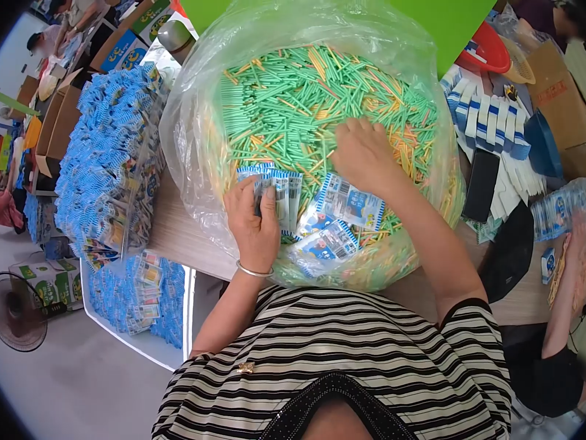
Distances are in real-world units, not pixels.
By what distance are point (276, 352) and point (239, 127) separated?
1.071 feet

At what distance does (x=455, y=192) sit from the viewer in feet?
1.112

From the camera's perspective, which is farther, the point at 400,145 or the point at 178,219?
the point at 178,219

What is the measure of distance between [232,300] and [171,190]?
0.319 metres

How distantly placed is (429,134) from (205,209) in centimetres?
43.1

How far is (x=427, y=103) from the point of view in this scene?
12.75 inches

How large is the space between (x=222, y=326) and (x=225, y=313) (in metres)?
0.024

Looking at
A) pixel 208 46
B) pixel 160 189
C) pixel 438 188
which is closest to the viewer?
pixel 208 46

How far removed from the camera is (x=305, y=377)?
182 mm

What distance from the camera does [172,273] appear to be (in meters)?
0.629

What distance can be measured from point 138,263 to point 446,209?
2.647 ft

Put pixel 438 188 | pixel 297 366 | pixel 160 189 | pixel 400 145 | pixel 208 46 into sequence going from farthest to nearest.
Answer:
1. pixel 160 189
2. pixel 400 145
3. pixel 438 188
4. pixel 208 46
5. pixel 297 366

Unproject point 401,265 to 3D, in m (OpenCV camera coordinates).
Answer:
(0.183, 0.077, 0.346)

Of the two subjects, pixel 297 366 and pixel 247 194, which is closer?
pixel 297 366

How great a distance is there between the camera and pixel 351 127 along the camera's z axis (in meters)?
0.318

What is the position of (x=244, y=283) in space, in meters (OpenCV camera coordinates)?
(-0.073, 0.096, 0.324)

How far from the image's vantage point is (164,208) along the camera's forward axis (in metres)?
0.481

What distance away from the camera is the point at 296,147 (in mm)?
357

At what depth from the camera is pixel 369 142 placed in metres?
0.293

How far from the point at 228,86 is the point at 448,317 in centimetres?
48.7

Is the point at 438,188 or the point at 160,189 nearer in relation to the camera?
the point at 438,188

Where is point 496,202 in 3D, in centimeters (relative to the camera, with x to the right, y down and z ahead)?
(46.6, -4.0, 35.9)

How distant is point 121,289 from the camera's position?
0.570m
